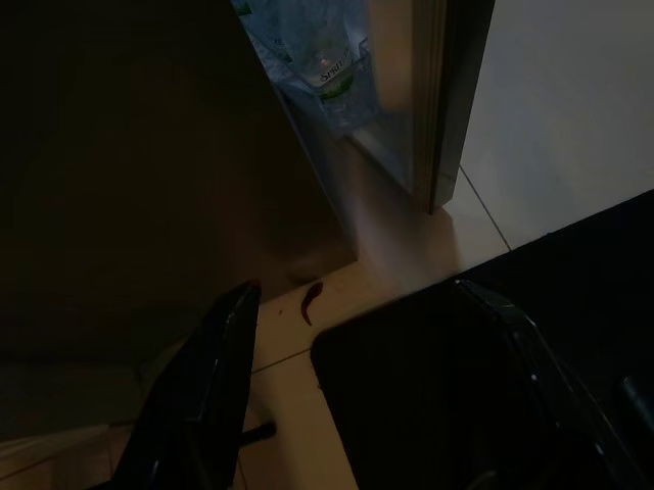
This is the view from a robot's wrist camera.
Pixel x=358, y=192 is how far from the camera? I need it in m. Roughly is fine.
0.77 metres
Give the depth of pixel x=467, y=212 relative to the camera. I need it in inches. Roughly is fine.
29 inches
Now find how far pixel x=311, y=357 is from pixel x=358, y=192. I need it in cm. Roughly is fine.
31 centimetres
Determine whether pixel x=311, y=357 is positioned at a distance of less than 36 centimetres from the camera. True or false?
False
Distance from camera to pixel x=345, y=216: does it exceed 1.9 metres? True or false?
False
